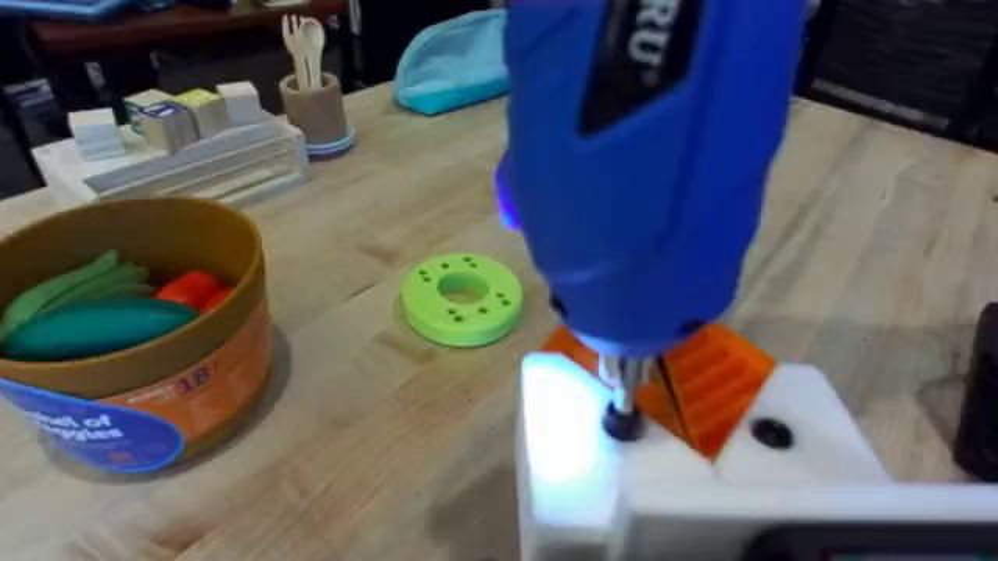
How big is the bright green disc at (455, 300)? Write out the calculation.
Physical size ≈ 8.5 cm
Opposite edges: (401, 300), (521, 300)
Apparent size = 521 − 401 = 120 px
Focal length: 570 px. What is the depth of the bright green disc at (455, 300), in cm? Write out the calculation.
Distance = focal length × physical size / apparent size = 570 × 8.5 / 120 = 40.4 cm
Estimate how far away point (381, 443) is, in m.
0.329
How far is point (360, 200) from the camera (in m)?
0.532
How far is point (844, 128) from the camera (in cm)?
75.2
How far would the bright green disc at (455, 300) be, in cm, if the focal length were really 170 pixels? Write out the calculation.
Distance = focal length × physical size / apparent size = 170 × 8.5 / 120 = 12.0 cm
